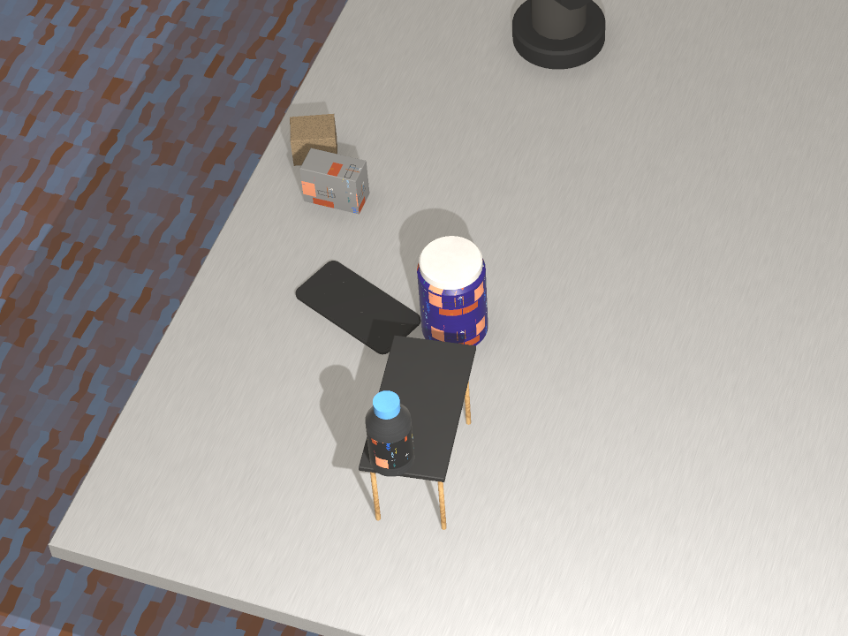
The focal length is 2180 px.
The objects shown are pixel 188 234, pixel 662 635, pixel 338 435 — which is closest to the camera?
pixel 662 635

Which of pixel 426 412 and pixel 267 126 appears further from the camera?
pixel 267 126

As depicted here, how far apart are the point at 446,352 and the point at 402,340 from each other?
56 millimetres

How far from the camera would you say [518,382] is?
2720 mm

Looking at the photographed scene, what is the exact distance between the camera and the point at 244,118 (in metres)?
3.97

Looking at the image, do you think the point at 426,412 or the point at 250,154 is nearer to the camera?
the point at 426,412

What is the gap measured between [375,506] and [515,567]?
0.18 metres

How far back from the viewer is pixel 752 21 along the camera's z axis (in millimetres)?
3105

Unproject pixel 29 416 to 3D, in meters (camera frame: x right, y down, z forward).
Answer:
(-0.644, 0.161, 3.565)

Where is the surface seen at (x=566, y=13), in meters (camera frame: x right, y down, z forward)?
(0.197, -0.420, 3.016)

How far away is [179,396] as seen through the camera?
2.73 meters

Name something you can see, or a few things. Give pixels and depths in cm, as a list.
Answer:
- box [335, 180]: 287.3 cm
- jar [452, 291]: 266.0 cm

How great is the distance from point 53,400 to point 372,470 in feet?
4.02

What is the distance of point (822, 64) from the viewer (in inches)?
119.86

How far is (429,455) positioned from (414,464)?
2.1cm

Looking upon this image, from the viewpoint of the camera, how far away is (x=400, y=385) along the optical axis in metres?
2.56

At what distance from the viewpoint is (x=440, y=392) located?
2.55 meters

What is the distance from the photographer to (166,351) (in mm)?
2779
